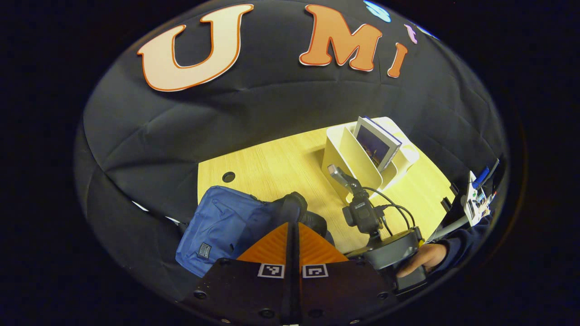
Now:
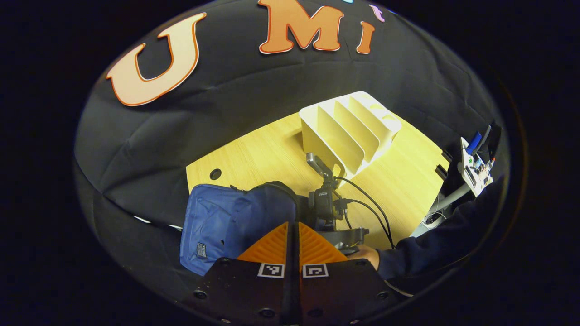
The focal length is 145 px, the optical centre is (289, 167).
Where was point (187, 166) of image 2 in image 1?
[200, 163]
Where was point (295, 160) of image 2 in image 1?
[311, 177]
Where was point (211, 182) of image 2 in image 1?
[225, 185]
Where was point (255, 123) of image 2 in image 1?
[277, 133]
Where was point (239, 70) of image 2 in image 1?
[274, 77]
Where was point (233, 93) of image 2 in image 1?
[263, 99]
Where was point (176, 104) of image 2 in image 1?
[204, 99]
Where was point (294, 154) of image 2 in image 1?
[311, 170]
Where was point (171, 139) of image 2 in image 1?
[191, 133]
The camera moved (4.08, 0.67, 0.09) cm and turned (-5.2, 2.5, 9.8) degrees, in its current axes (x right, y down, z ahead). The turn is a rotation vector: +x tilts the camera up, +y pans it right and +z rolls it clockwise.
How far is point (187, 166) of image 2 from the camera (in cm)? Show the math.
Same point in image 1: (200, 163)
Lens distortion: too large to triangulate
Depth by eye ≈ 58.8 cm
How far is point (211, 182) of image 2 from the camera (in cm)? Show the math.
Same point in image 1: (225, 185)
Lens distortion: too large to triangulate
Depth by eye ≈ 53.1 cm
